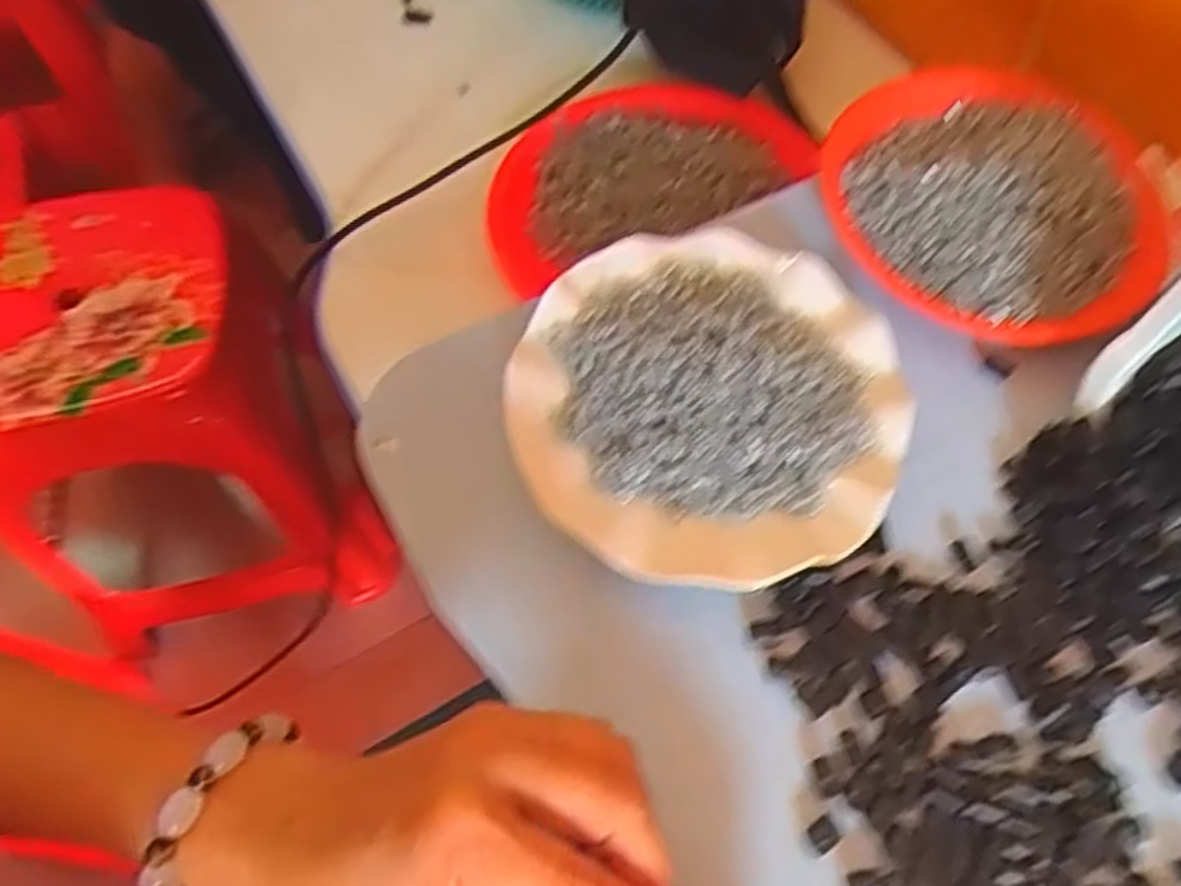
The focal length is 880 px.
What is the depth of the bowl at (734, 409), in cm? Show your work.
Edge pixels: (502, 409), (915, 409)
Real span ~ 20.0 cm
Span in the image = 915 - 502 = 413 px
Depth = focal length * real span / span in the image = 880 * 20.0 / 413 = 42.6 cm
